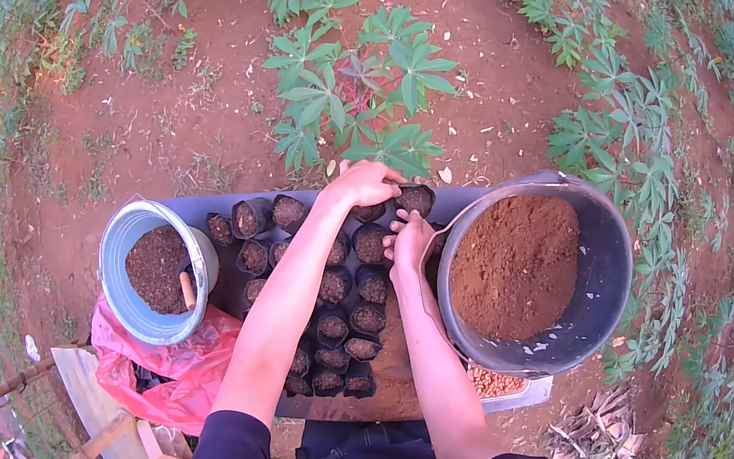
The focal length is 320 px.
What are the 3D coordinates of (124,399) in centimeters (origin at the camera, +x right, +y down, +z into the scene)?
(-54.7, 38.9, 49.3)

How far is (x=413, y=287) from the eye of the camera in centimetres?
43.0

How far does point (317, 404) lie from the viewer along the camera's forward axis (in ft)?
2.014

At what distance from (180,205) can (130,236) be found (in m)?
0.130

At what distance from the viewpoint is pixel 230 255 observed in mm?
595

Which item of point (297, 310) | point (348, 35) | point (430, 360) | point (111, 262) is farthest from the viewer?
point (348, 35)

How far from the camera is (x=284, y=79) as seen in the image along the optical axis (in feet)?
2.737

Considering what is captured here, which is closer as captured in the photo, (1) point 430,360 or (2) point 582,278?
(1) point 430,360

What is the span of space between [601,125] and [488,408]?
101.9 centimetres

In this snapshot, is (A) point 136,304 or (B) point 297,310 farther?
(A) point 136,304

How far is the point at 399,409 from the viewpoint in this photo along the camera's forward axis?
0.607 metres

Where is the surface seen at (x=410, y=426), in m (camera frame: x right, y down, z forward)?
(0.090, 0.405, 0.565)

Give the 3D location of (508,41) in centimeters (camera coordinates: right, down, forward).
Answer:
(68.4, -89.7, 123.1)

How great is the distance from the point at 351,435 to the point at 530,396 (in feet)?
1.363

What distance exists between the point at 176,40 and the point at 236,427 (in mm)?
1775

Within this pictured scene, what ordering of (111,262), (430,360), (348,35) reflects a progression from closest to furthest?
1. (430,360)
2. (111,262)
3. (348,35)

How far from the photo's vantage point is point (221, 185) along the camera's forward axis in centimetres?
132.9

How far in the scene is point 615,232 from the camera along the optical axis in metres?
0.385

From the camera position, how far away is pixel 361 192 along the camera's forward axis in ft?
1.479

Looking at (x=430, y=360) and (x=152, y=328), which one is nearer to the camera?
(x=430, y=360)

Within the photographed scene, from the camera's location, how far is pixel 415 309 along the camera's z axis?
42.0cm

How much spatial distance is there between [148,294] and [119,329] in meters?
0.109

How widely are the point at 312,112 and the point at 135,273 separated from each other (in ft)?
1.820
